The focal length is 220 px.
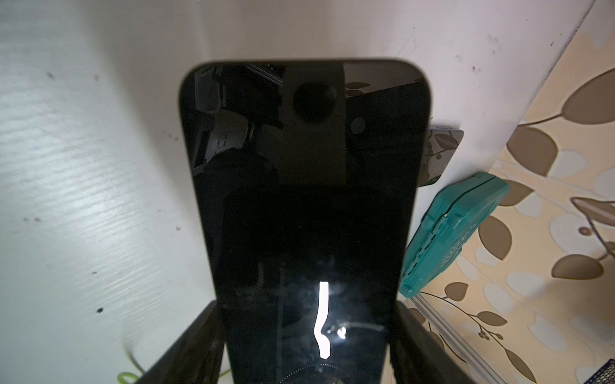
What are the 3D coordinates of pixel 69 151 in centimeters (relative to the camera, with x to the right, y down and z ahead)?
(-9.3, -1.5, 8.4)

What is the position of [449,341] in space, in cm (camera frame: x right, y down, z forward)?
(51.5, 50.5, 77.3)

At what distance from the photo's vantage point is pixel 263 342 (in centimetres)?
9.4

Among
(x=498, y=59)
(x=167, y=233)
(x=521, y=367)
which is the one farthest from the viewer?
(x=521, y=367)

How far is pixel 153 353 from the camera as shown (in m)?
0.176

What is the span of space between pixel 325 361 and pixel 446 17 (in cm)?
22.1

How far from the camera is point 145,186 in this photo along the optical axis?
106 mm

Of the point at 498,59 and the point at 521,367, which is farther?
the point at 521,367

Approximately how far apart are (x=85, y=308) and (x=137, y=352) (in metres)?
0.068

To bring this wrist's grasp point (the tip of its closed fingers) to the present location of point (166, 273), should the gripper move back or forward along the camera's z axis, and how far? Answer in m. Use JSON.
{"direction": "forward", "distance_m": 0.045}

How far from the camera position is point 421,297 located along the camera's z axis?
0.856 metres

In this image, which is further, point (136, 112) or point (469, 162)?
point (469, 162)

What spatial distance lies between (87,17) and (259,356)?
0.442ft

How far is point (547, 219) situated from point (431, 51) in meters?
0.515

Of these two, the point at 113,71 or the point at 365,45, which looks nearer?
the point at 113,71

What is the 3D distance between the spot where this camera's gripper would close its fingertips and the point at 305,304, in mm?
11

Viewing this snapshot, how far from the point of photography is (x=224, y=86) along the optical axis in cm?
6.1

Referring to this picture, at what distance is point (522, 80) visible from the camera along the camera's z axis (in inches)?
11.86

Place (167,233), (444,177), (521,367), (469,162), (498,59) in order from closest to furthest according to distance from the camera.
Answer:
(167,233) → (498,59) → (444,177) → (469,162) → (521,367)

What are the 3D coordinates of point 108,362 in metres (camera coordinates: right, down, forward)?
(-0.142, 0.115, 0.154)

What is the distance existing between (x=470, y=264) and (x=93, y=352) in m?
0.799

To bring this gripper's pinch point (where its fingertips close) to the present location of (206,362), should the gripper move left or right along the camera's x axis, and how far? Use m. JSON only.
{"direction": "left", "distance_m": 0.037}

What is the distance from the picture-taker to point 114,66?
0.257ft

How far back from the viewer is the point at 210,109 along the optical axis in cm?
6.3

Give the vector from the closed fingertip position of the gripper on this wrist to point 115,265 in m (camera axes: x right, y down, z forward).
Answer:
(-0.106, -0.012, 0.024)

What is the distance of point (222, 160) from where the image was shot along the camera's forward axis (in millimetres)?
68

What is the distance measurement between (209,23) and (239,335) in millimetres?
122
